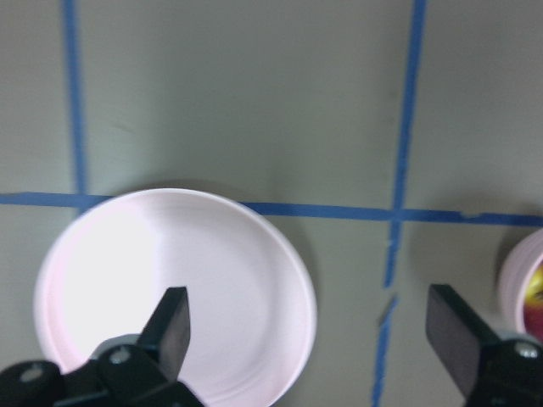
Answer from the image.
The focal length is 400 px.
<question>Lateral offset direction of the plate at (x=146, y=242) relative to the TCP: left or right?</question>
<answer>Left.</answer>
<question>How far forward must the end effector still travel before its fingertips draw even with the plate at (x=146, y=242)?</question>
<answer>Approximately 13.7 centimetres.</answer>
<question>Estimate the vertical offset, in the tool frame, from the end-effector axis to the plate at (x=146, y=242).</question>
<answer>Down by 2.1 centimetres.</answer>
